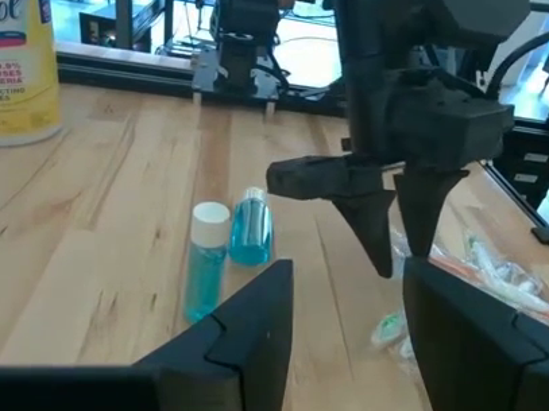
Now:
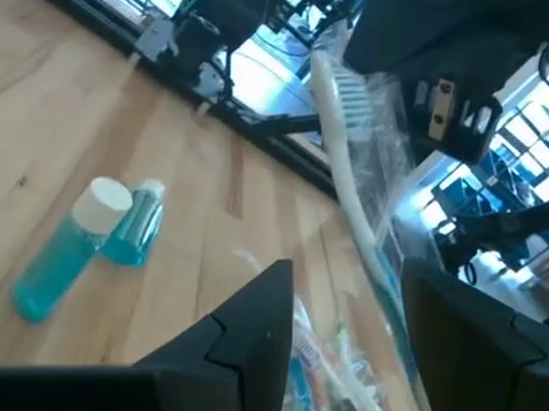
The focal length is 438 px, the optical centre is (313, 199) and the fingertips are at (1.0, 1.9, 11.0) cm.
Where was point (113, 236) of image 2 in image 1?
[237, 245]
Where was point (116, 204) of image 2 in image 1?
[217, 217]
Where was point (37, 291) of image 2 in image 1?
[198, 307]
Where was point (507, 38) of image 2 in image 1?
out of view
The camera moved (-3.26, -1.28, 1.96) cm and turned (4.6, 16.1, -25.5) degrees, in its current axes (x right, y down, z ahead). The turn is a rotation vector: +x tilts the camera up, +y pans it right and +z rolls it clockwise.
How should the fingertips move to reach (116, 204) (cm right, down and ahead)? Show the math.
Match in image 1: (217, 217)
Lens distortion: small
Without the rotation = (217, 217) rotated by (-4.6, -16.1, 25.5) degrees = (73, 178)
Shift in x = 73 - 116 = -43 px
Pixels from centre = 73 - 313 = -240 px
Depth = (focal length * move right - pixels from centre * move ahead) / shift = (438 * (-3.26) - (-240) * 1.96) / (-43) = (-1427.88 - (-470.4)) / (-43) = -957.48 / (-43) = 22.3 cm
Right of the camera = (x - centre x) * depth / focal length = (116 - 313) * 22.3 / 438 = -10.0 cm
Down from the camera = (y - centre y) * depth / focal length = (204 - 199) * 22.3 / 438 = 0.3 cm
Offset = (right, down, depth) - fingertips = (-10.0, 0.3, 22.3) - (1.0, 1.9, 11.0) = (-11.0, -1.6, 11.3) cm
Between the fingers? no
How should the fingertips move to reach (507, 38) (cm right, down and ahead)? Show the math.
Match in image 1: out of view, so can't triangulate
Estimated depth ≈ 17.9 cm
Right of the camera = (x - centre x) * depth / focal length = (507 - 313) * 17.9 / 438 = 7.9 cm
Down from the camera = (y - centre y) * depth / focal length = (38 - 199) * 17.9 / 438 = -6.6 cm
Offset = (right, down, depth) - fingertips = (7.9, -6.6, 17.9) - (1.0, 1.9, 11.0) = (6.9, -8.5, 6.9) cm
Between the fingers? no
